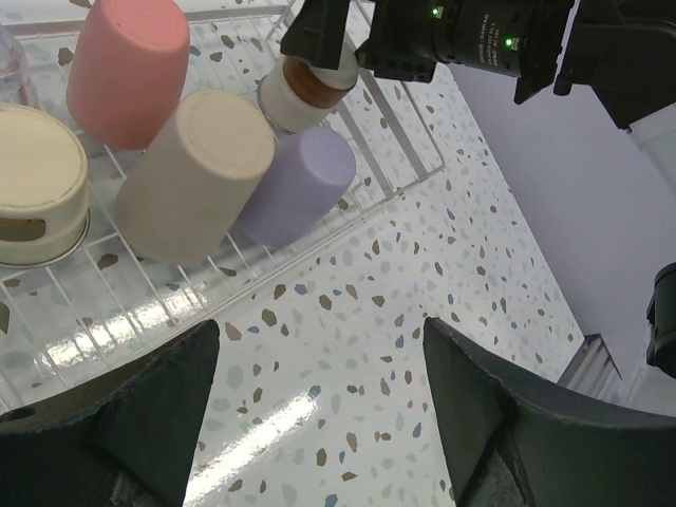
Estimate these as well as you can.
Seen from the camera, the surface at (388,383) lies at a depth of 47.3 centimeters.
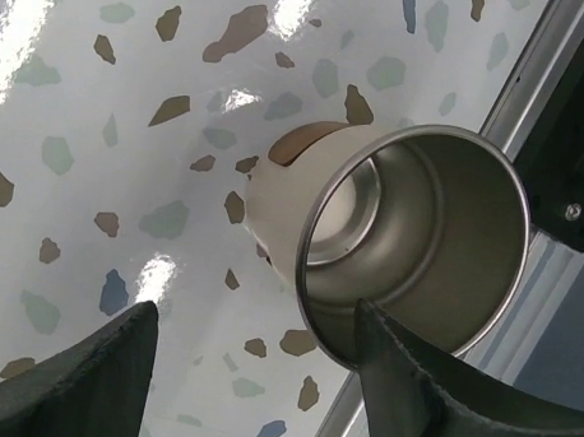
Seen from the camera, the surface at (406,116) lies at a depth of 22.5 centimeters.
